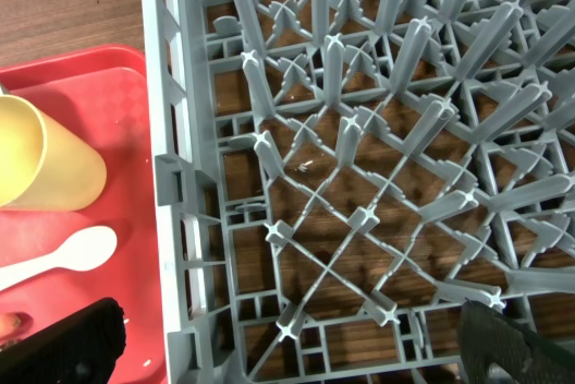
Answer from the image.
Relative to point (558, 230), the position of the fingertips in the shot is lower.
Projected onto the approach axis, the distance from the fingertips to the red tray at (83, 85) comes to 27 cm.
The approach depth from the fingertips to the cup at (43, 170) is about 14 cm.
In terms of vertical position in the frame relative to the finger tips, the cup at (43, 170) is further up.
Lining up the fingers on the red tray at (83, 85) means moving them 20 cm left and 2 cm up.
